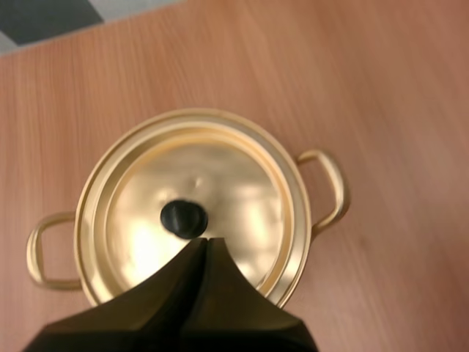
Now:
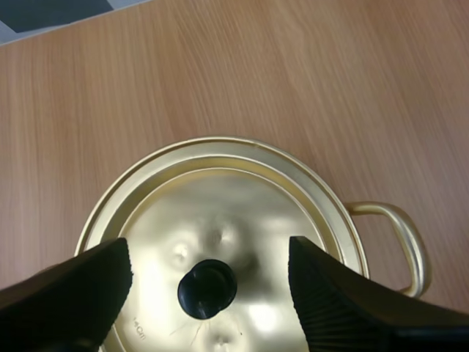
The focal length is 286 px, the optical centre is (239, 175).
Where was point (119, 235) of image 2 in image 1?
[115, 193]
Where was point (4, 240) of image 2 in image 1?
[12, 218]
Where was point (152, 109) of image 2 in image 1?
[140, 102]
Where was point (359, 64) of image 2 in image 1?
[312, 59]
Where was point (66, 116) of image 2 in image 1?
[66, 111]
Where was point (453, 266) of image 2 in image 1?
[391, 215]
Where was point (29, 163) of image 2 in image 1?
[33, 152]
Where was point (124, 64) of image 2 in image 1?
[116, 66]
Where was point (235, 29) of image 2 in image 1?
[210, 35]
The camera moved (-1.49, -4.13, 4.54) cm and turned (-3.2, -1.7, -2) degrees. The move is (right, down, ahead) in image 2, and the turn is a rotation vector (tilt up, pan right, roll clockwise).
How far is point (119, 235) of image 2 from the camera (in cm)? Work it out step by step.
Same point in image 1: (115, 193)
Lens distortion: small
Corrected for the turn = (115, 193) rotated by (3.2, 1.7, 2) degrees = (125, 173)
Disparity in y = 173 - 235 = -62 px
Pixels from centre = 173 - 175 = -2 px
Depth = (focal length * move down - pixels from centre * move ahead) / disparity = (286 * (-4.13) - (-2) * 4.54) / (-62) = (-1181.18 - (-9.08)) / (-62) = -1172.1 / (-62) = 18.9 cm
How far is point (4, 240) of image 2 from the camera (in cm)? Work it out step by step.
Same point in image 1: (12, 218)
Lens distortion: small
Corrected for the turn = (12, 218) rotated by (3.2, 1.7, 2) degrees = (26, 193)
Disparity in y = 193 - 240 = -47 px
Pixels from centre = 193 - 175 = 18 px
Depth = (focal length * move down - pixels from centre * move ahead) / disparity = (286 * (-4.13) - 18 * 4.54) / (-47) = (-1181.18 - 81.72) / (-47) = -1262.9 / (-47) = 26.9 cm
